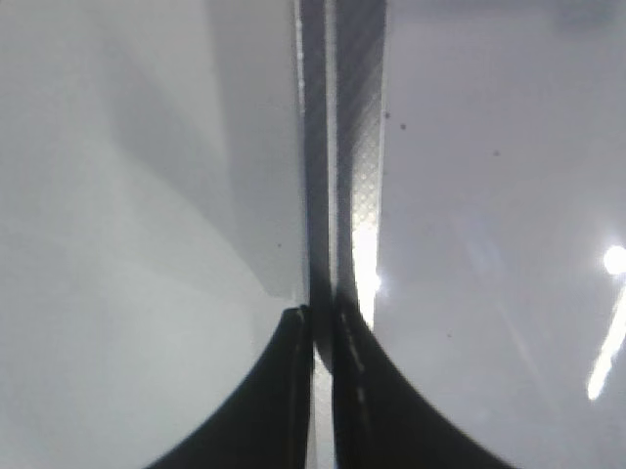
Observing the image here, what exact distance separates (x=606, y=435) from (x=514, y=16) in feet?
0.454

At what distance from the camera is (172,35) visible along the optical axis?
9.8 cm

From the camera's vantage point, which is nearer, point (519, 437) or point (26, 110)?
point (26, 110)

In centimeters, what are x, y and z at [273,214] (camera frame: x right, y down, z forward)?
(-1.1, -0.2, 11.8)

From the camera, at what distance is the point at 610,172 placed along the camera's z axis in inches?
4.32

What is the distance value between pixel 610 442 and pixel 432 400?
0.064m

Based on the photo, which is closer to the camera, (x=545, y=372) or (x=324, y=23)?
(x=324, y=23)

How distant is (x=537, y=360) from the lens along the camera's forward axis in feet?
0.462

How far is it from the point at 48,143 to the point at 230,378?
8.6 centimetres

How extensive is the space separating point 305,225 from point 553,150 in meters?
0.059

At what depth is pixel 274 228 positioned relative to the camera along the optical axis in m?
0.121

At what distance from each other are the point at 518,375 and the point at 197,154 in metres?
0.111

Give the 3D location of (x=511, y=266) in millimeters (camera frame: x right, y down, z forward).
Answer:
(50, 12, 124)

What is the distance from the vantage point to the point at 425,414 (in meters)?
0.074

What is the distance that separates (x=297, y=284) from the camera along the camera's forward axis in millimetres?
129

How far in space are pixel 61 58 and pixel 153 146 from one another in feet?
0.083

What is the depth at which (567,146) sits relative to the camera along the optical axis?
10.6cm

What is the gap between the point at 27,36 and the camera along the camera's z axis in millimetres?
101

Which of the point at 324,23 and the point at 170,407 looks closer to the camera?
the point at 324,23

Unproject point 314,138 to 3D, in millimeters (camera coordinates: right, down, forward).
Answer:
(0, -19, 108)

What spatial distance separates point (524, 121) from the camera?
0.104 meters
